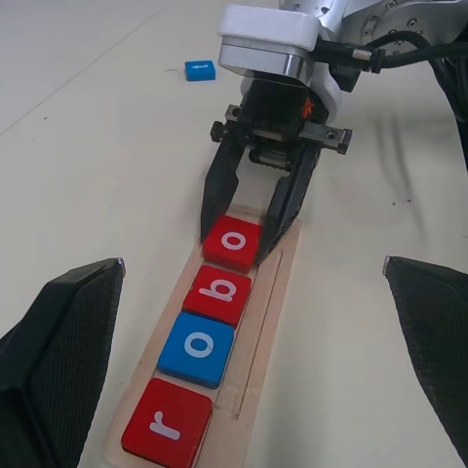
Input: Does the width of the blue tile at [197, 348] exceed 5 cm? Return a boolean.
Output: false
Input: Which lies at a shorter distance from the camera: the blue tile at [197, 348] or the long pale wooden tray? Tell me briefly.
Output: The long pale wooden tray is nearer the lens.
Input: Depth estimate for the red tile at [167, 426], please. Tell me briefly.
Output: Around 16.6 cm.
